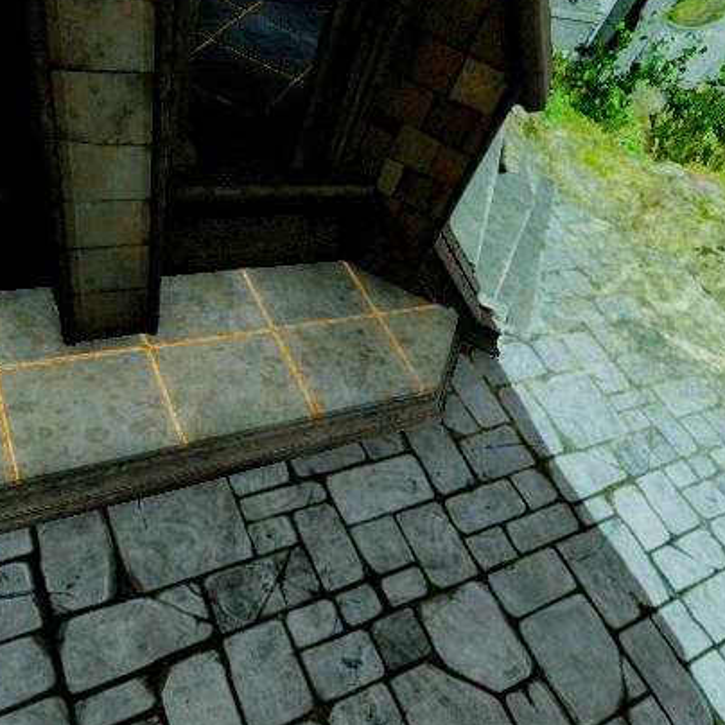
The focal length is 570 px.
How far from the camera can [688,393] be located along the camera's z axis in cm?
718

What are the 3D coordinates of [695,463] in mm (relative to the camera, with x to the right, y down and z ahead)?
(3487, 1122, 6403)

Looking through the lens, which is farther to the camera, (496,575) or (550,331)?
(550,331)

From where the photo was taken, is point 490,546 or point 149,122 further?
point 490,546

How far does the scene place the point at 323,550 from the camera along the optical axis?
420cm

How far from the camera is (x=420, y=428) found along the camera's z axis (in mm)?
5349

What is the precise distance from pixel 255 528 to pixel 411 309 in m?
2.82

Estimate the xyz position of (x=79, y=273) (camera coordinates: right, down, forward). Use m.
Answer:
(-1.97, -0.60, 3.91)

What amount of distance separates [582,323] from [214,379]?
4.79 metres

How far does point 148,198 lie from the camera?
3.81m

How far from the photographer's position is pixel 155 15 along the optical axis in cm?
317

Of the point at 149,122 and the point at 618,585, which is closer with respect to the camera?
the point at 149,122

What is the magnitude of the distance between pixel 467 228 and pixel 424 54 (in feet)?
8.34

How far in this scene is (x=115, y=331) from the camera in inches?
173

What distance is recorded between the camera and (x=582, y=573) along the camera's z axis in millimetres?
4930

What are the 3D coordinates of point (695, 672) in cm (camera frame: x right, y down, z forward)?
(268, 254, 469)

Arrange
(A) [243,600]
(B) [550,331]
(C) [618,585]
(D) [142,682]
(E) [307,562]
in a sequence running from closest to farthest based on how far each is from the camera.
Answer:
(D) [142,682]
(A) [243,600]
(E) [307,562]
(C) [618,585]
(B) [550,331]

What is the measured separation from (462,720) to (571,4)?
10.9m

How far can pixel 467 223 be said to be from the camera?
7.13m

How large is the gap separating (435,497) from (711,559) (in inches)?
111

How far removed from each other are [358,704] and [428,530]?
150 centimetres

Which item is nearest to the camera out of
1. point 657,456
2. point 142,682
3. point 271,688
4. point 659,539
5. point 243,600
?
point 142,682

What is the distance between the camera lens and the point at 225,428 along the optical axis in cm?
425
